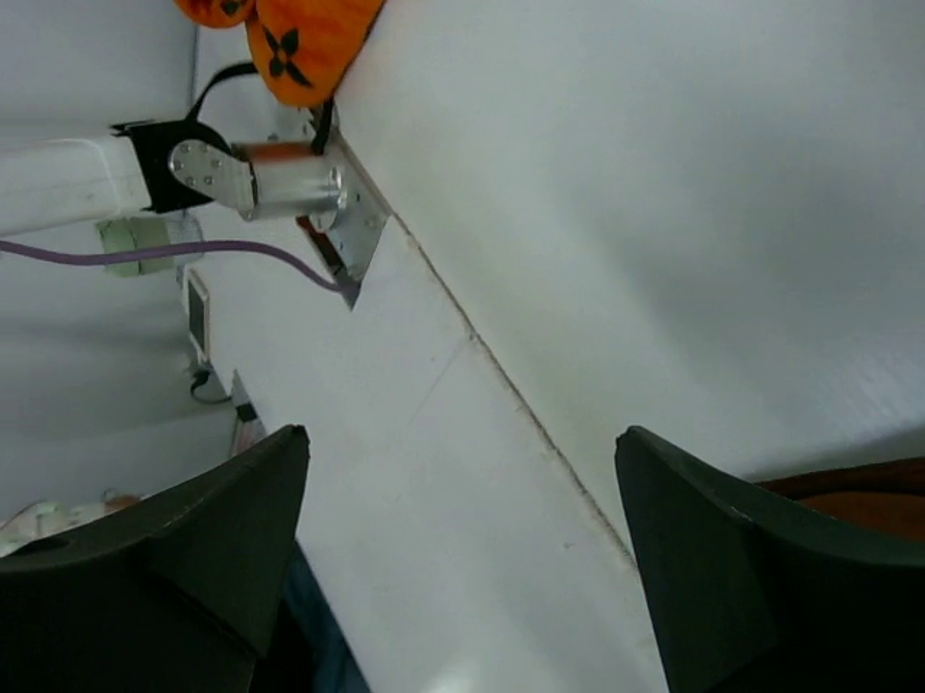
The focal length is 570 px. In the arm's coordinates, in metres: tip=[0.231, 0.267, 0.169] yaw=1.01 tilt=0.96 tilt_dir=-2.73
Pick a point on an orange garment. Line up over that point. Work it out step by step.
Orange garment: at (304, 42)
Going straight down, the gripper lands at: (767, 305)
Error right in the image ≈ -0.354 m
Error up in the image ≈ 0.138 m
Image right, in the arm's axes = (cos(yaw), sin(yaw)) = (cos(1.01), sin(1.01)) = (0.532, 0.847)
Image up, in the arm's axes = (-sin(yaw), cos(yaw)) = (-0.847, 0.532)
Move = error right × image right + error up × image up = -0.354 × (0.532, 0.847) + 0.138 × (-0.847, 0.532) = (-0.305, -0.226) m
Goal = tip + move = (0.231, 0.267) + (-0.305, -0.226) = (-0.074, 0.041) m
Distance to move = √((-0.305)² + (-0.226)²) = 0.380 m
Lined up before moving (within 0.02 m)? 0.380 ≥ 0.02, so no
